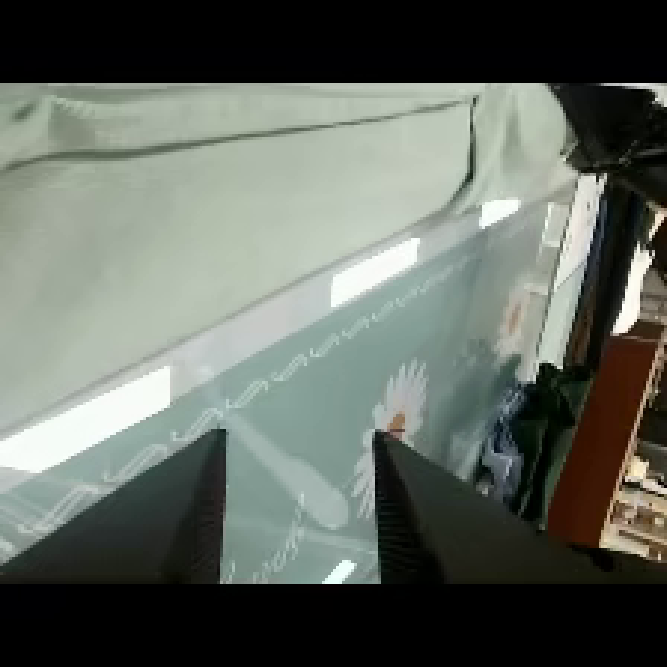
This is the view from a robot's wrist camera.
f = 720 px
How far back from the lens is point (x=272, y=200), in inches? Roughly 11.7 inches.
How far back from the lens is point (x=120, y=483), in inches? Roughly 10.2 inches.
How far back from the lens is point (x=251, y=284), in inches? Roughly 11.8 inches.
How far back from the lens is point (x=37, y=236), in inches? Roughly 7.9 inches.
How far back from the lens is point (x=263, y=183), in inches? Roughly 11.3 inches.
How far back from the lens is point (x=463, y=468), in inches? Roughly 28.7 inches.
